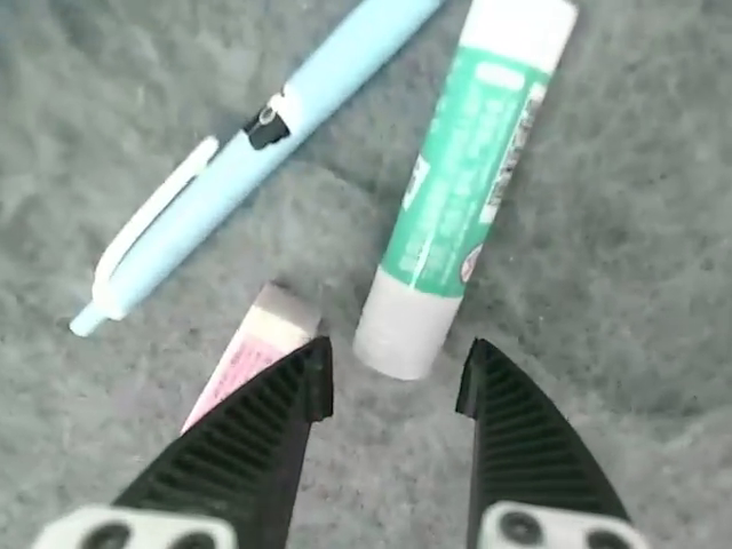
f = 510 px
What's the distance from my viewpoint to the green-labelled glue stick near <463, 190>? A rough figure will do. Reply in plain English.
Seen from the camera, the green-labelled glue stick near <463, 190> lies at a depth of 0.11 metres.
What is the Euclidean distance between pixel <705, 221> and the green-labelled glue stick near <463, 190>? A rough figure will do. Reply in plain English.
Pixel <705, 221> and the green-labelled glue stick near <463, 190> are 0.06 metres apart.
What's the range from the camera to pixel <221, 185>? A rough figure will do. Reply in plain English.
Pixel <221, 185> has a depth from the camera of 0.12 metres.
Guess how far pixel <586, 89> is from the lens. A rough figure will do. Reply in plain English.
Pixel <586, 89> is at a depth of 0.12 metres.
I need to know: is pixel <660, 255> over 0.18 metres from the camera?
No
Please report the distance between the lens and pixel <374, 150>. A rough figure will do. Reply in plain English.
Pixel <374, 150> sits 0.12 metres from the camera.
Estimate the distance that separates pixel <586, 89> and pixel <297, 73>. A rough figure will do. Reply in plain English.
A string stretched from pixel <586, 89> to pixel <297, 73> would measure 0.06 metres.
